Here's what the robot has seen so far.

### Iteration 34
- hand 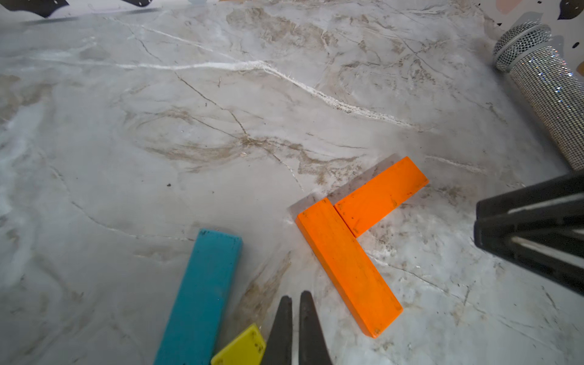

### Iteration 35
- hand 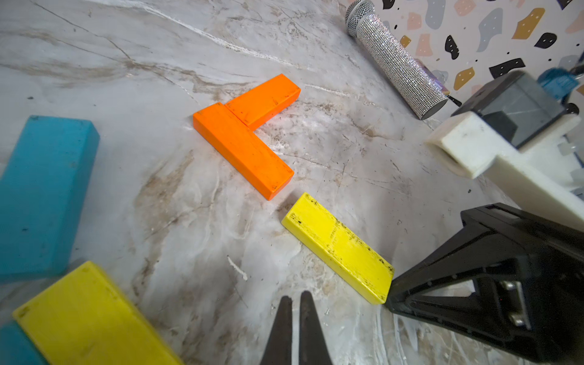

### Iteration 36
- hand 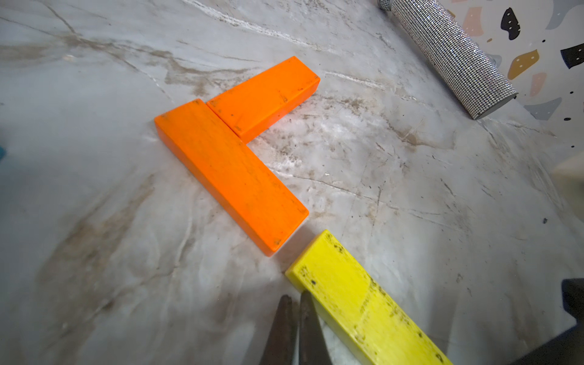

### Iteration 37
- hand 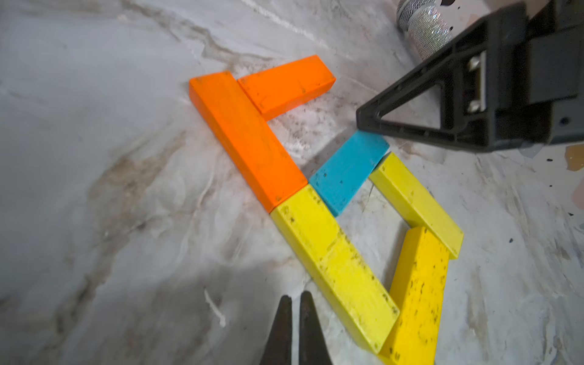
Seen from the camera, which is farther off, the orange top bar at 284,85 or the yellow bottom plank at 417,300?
The orange top bar
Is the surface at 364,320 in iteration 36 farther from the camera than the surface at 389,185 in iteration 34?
No
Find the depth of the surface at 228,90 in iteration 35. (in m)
0.209 m
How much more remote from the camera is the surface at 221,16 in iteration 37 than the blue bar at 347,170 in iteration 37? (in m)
0.029 m
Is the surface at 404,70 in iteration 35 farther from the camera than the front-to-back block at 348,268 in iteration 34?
Yes
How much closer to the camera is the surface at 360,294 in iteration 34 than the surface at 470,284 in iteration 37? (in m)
0.038 m
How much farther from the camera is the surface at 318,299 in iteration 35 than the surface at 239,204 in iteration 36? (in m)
0.043 m
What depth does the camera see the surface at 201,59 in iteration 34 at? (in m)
0.221 m
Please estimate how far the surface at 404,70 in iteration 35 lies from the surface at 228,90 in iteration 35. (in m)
0.269 m
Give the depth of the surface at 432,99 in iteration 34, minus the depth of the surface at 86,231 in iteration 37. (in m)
0.155 m
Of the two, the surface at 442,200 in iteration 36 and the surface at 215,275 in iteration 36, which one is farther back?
The surface at 442,200 in iteration 36
